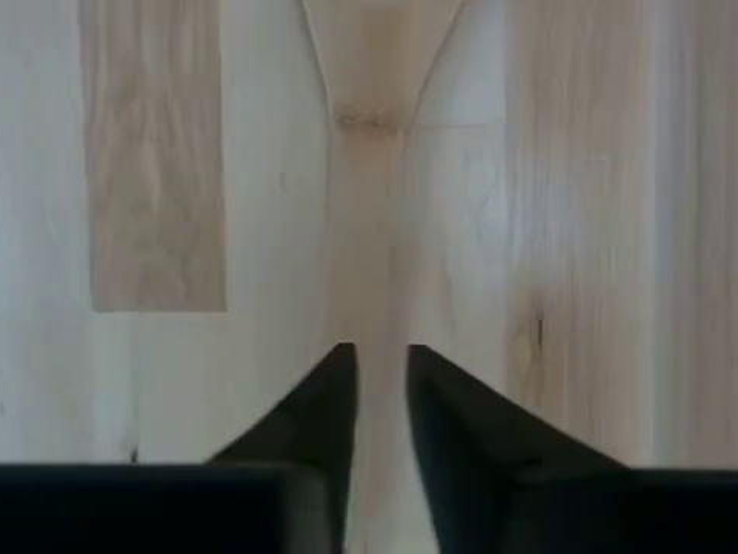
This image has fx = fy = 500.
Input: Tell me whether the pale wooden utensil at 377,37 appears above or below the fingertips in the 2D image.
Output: The pale wooden utensil at 377,37 appears above the fingertips in the 2D image.
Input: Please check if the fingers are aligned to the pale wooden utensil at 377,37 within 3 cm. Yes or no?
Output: No.
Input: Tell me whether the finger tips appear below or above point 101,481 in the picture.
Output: The finger tips appear above point 101,481 in the picture.
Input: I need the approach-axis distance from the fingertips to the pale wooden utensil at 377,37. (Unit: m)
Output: The approach depth from the fingertips to the pale wooden utensil at 377,37 is about 0.071 m.
